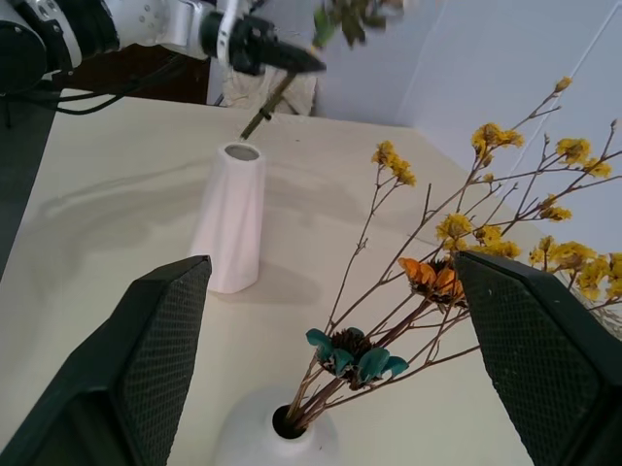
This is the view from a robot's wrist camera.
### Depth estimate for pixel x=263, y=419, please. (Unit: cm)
22.0 centimetres

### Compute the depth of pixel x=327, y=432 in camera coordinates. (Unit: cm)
21.7 centimetres

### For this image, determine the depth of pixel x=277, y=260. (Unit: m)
0.465 metres

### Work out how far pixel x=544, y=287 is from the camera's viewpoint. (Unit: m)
0.074 metres

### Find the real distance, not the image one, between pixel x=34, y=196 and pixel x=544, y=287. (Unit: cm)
51.7 centimetres

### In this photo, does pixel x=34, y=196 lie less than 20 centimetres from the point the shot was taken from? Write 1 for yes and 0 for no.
0

